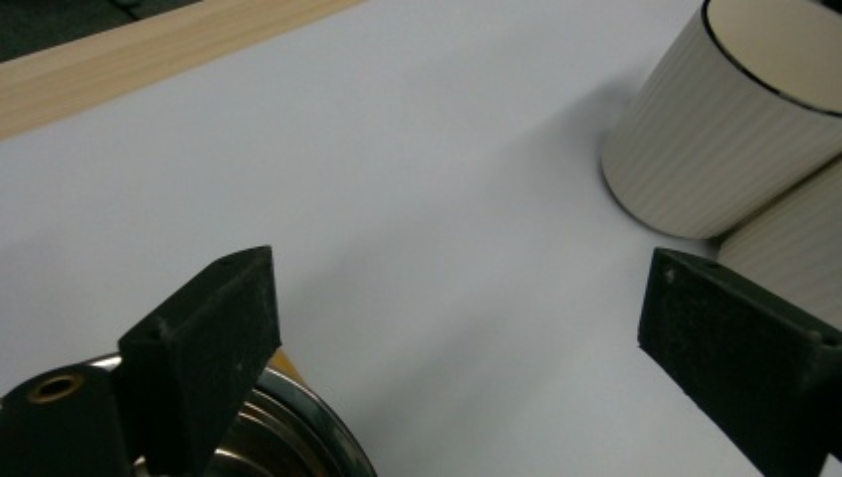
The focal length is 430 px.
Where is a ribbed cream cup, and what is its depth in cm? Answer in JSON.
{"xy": [725, 134], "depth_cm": 17.8}
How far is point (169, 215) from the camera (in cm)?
20.8
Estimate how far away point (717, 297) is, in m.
0.077
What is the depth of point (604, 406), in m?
0.189
